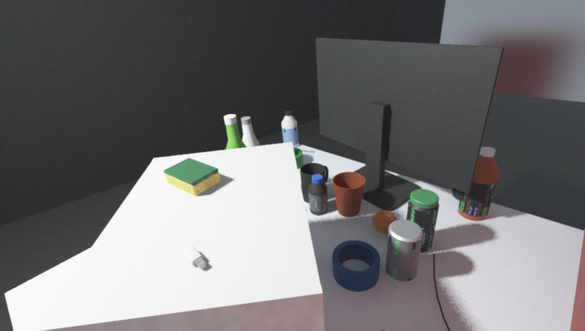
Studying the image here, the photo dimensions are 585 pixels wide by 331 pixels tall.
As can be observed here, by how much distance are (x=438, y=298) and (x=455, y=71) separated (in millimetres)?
471

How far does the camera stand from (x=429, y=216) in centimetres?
64.9

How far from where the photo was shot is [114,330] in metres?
0.320

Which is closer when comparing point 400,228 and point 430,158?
point 400,228

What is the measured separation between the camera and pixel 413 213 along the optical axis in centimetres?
66.3

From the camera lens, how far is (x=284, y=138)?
4.091 ft

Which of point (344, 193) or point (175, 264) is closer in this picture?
point (175, 264)

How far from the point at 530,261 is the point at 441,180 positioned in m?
0.248

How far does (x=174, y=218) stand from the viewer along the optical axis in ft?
1.498

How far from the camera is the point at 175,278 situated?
1.162 feet

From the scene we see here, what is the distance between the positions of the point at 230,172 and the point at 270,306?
0.973 feet

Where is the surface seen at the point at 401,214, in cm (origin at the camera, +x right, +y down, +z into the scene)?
(30.3, 13.5, 83.4)

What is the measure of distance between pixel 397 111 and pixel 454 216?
1.058ft

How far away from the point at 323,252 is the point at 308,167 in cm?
28.6

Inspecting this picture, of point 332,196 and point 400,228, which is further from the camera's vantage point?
point 332,196

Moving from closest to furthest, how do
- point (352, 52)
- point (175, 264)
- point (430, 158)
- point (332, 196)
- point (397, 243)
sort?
point (175, 264), point (397, 243), point (430, 158), point (352, 52), point (332, 196)

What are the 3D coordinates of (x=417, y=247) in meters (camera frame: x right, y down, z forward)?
(0.247, 0.163, 0.593)

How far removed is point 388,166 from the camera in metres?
2.810

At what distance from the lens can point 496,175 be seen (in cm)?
72.0

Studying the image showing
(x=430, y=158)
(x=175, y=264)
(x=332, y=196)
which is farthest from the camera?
(x=332, y=196)

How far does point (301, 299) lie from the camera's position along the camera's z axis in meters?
0.321

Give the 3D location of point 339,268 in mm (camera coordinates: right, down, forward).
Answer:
(98, 216, 627)

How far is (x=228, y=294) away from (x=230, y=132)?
0.508m
